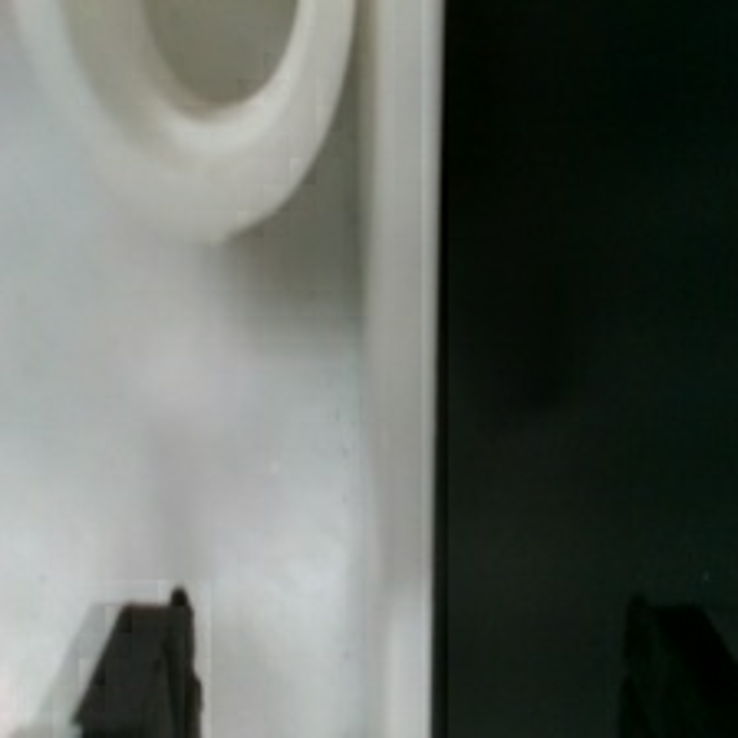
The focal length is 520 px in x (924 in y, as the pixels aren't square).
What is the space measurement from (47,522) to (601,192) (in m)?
0.103

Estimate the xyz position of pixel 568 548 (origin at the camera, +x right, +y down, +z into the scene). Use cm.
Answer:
(4.1, 2.2, 11.1)

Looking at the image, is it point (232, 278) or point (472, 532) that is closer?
point (232, 278)

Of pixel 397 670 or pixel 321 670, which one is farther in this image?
pixel 321 670

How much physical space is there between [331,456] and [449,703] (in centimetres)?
4.5

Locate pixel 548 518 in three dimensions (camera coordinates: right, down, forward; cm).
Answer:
(3.6, 1.8, 10.9)

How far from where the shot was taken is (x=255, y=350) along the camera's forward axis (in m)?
0.088

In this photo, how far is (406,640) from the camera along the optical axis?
79 mm

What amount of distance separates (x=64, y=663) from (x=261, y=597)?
36mm

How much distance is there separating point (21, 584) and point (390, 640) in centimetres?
6.5

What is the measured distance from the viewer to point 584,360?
10.2 centimetres

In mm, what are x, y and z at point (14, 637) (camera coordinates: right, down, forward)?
(-64, 28, 93)

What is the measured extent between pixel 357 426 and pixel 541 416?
0.037 meters

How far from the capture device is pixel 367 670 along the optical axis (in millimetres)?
108

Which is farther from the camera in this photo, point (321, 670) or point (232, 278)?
point (321, 670)

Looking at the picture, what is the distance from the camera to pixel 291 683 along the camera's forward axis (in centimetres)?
10.5

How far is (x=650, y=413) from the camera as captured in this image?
107 millimetres

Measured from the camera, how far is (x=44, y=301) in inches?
3.20

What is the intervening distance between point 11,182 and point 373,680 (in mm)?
82

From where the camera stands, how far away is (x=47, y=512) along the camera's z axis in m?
0.089

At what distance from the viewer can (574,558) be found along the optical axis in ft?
0.367
